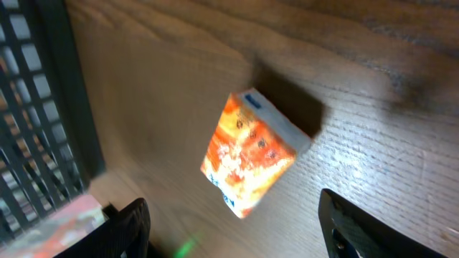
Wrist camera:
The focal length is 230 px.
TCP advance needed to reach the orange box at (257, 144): 0.037 metres
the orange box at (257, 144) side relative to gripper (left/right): right
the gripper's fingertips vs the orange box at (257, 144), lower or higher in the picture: lower
